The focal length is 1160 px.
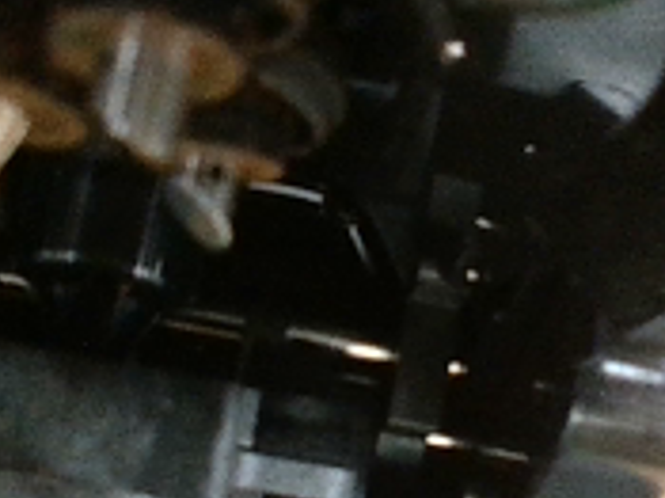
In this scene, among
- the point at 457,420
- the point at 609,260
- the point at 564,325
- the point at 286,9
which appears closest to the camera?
the point at 286,9

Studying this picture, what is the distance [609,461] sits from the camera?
3.78 inches

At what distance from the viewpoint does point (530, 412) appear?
0.351 feet

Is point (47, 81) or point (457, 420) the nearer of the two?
point (47, 81)

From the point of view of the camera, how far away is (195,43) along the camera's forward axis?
5.1 centimetres

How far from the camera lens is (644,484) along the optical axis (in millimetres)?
97

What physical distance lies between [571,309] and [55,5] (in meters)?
0.06

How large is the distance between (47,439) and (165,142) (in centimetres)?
3.3

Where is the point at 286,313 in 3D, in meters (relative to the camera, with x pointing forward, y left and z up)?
(0.123, 0.005, -0.007)

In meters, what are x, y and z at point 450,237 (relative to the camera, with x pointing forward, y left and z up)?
(0.113, -0.011, 0.001)

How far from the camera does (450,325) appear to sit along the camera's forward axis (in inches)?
4.63

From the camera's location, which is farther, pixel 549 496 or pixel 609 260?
pixel 549 496

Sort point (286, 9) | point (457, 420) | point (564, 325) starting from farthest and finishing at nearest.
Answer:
1. point (457, 420)
2. point (564, 325)
3. point (286, 9)

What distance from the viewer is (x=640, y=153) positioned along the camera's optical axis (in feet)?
0.21

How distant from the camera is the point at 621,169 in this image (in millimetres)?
67

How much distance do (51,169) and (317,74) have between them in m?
0.05

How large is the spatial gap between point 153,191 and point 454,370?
36 millimetres

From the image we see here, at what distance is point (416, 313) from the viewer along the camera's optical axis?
0.12 metres

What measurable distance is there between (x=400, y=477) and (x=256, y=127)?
0.06 m

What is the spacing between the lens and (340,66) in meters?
0.07

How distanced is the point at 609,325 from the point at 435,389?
1.44 inches

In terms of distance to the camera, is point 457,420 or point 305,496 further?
point 457,420

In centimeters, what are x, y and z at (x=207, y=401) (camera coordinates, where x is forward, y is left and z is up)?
(7.9, 0.9, -1.0)
